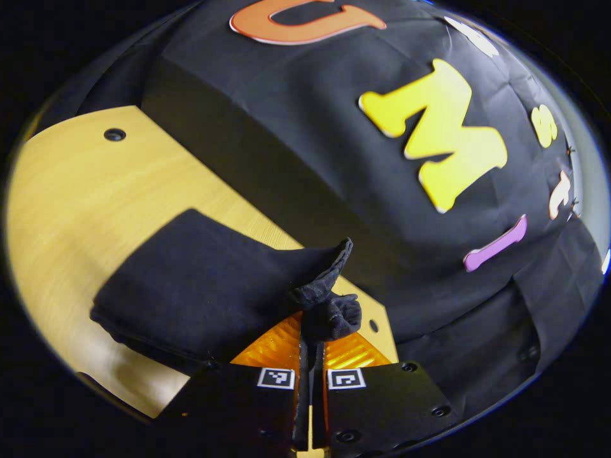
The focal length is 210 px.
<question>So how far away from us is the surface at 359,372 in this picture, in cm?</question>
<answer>roughly 6.1 centimetres</answer>
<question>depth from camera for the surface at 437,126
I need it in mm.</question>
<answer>roughly 306 millimetres</answer>
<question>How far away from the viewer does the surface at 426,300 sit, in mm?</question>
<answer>roughly 664 millimetres</answer>
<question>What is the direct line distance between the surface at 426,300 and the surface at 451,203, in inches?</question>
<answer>roughly 19.3 inches</answer>
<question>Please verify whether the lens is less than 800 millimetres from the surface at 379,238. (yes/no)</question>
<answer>yes</answer>
